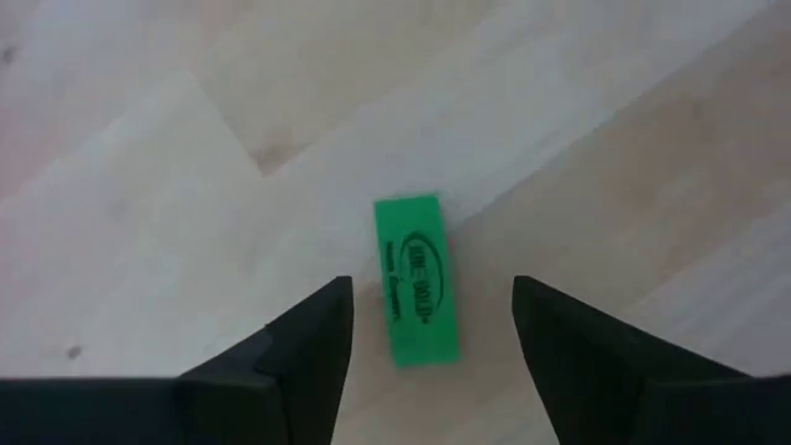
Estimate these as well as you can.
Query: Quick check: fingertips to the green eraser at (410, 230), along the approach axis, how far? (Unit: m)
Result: Estimated 0.01 m.
